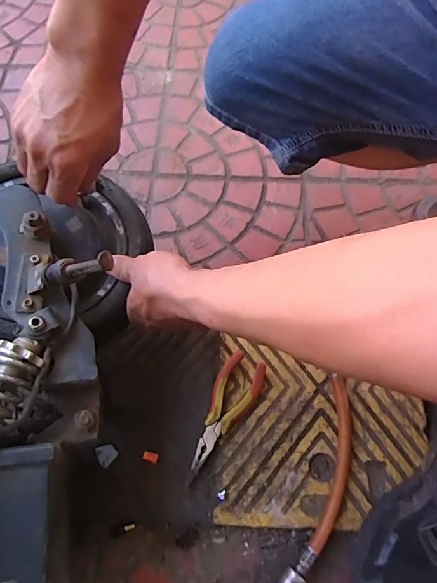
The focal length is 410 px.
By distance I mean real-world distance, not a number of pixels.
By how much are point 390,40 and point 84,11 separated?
0.257 metres

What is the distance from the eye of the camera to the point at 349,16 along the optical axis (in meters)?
0.373

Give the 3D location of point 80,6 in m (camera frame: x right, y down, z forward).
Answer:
(-0.103, -0.212, 0.307)

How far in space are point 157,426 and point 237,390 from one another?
0.104m

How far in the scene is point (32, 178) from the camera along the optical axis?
390 millimetres

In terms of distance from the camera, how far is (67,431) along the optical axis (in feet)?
1.232

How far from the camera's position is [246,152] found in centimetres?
70.5

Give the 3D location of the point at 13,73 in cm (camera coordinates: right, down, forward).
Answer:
(-39.0, -41.4, 78.3)

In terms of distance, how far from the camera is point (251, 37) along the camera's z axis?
1.354ft

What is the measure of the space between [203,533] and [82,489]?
14.4 cm

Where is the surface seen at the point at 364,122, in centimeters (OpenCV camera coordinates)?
(13.9, -16.1, 39.3)

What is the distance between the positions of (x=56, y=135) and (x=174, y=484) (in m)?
0.379

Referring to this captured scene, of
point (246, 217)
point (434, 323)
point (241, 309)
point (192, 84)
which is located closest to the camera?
point (434, 323)

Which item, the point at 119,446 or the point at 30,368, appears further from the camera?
the point at 119,446

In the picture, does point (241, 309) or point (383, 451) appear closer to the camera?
point (241, 309)

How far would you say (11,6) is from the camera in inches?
34.36

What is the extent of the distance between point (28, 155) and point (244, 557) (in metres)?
0.468

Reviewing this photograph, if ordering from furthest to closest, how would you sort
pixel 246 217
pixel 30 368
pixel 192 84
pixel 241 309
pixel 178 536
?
pixel 192 84 → pixel 246 217 → pixel 178 536 → pixel 30 368 → pixel 241 309

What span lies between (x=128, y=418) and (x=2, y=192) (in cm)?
28.4

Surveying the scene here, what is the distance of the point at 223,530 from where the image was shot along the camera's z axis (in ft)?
1.516

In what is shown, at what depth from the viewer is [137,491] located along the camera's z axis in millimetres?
471

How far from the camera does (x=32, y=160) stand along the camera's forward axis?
0.367 m

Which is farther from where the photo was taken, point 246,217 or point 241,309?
point 246,217
